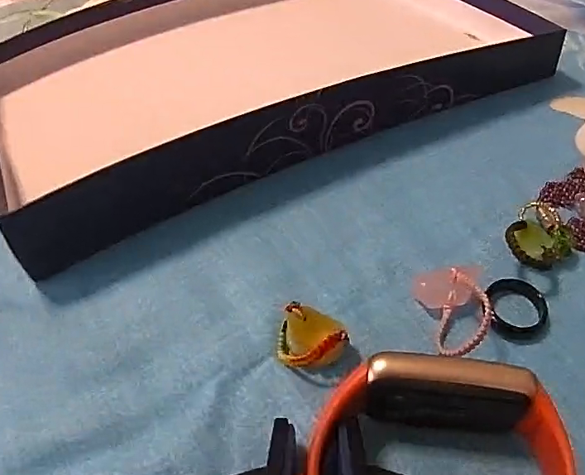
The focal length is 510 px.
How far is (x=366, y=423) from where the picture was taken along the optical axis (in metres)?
0.128

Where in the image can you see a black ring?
(516, 310)

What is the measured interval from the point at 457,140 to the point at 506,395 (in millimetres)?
136

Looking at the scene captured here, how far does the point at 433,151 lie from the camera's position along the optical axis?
0.211 m

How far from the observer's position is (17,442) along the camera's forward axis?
0.405 feet

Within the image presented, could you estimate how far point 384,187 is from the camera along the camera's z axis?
0.194m

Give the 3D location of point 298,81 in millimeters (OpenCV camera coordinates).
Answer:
(3, -80, 253)

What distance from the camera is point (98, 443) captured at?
4.89 inches

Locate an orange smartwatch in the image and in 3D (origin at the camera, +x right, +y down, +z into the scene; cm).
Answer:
(447,400), at (3.7, 3.9, 11.4)

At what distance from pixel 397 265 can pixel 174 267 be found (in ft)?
0.245

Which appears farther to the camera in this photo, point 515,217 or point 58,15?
point 58,15

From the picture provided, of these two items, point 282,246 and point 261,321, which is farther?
point 282,246

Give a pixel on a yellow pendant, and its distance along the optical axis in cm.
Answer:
(310, 339), 13.8 cm

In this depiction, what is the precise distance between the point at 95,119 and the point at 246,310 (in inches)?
5.65

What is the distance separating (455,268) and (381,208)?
3.7 cm

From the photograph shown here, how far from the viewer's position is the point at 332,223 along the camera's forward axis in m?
0.181

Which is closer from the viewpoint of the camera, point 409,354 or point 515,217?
point 409,354

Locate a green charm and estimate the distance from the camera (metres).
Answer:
[539, 243], 0.164 metres

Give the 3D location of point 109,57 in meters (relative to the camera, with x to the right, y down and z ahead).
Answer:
(-0.112, -0.114, 0.288)

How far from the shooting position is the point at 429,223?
18.0 centimetres

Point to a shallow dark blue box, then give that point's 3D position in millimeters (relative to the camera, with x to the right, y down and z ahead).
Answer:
[272,144], at (-8, -35, 191)

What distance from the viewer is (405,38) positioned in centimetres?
29.3
